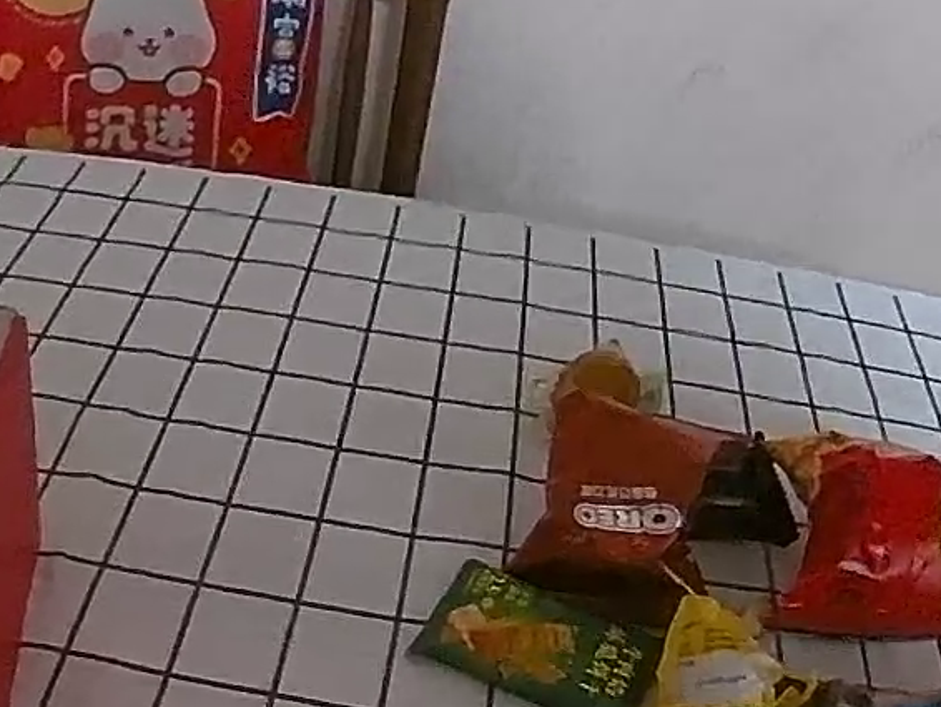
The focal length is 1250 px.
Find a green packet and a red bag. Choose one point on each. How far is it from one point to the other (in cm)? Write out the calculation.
Green packet: at (527, 649), depth ≈ 43.3 cm
Red bag: at (886, 548), depth ≈ 43.3 cm
Offset across the image ≈ 14.5 cm
Depth offset = 43.3 - 43.3 = 0.0 cm
Distance = sqrt(offset across the image^2 + depth offset^2) = sqrt(14.5^2 + 0.0^2) = 14.5 cm
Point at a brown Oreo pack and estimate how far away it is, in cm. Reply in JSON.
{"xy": [612, 498], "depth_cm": 44.8}
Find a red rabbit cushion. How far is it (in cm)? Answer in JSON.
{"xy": [162, 30], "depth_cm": 112.6}
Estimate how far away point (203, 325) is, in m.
0.600
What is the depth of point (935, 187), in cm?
126.1
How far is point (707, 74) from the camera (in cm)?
122.9
